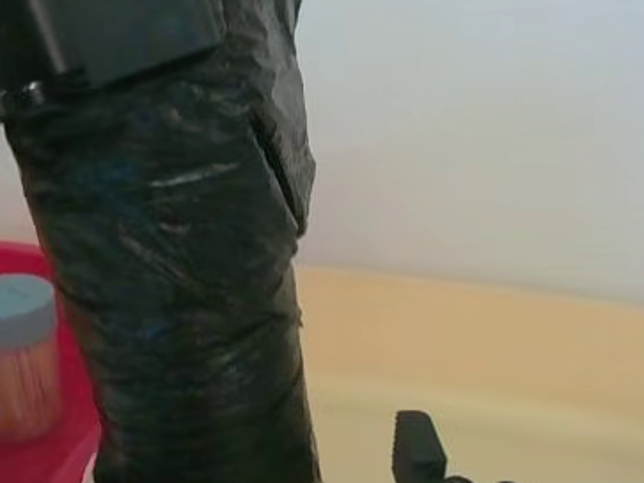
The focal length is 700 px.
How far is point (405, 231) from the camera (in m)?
0.466
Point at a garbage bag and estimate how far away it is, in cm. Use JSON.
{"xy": [188, 340], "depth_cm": 14.0}
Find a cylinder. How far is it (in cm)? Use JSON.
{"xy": [7, 313], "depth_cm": 35.3}
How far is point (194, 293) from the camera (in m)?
0.130
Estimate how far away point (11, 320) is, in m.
0.352
